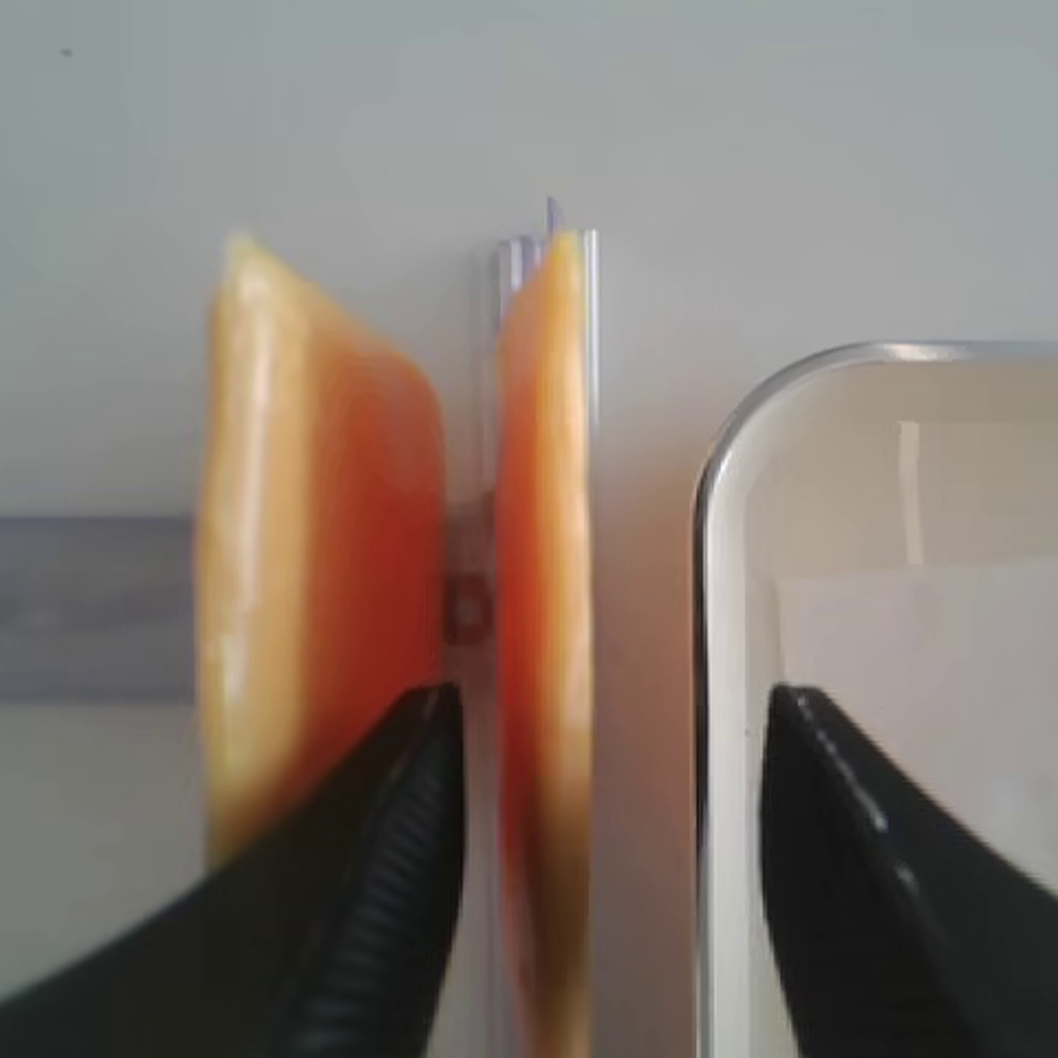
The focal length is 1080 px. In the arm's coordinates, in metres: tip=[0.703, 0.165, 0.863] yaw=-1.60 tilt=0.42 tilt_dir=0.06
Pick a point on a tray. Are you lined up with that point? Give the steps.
Tray: pixel (717, 660)
Where the gripper would land: (613, 729)
Error right in the picture ≈ 0.017 m
Error up in the picture ≈ -0.001 m
Picture right, in the arm's axes = (cos(yaw), sin(yaw)) = (cos(-1.60), sin(-1.60)) = (-0.029, -1.000)
Picture up, in the arm's axes = (-sin(yaw), cos(yaw)) = (1.000, -0.029)
Move = error right * picture right + error up * picture up = 0.017 * (-0.029, -1.000) + (-0.001) * (1.000, -0.029) = (-0.001, -0.017) m
Target = tip + move = (0.703, 0.165) + (-0.001, -0.017) = (0.702, 0.148) m
Length of the move = sqrt((-0.001)^2 + (-0.017)^2) = 0.017 m
Lined up (within 0.02 m)? 0.017 < 0.02, so yes
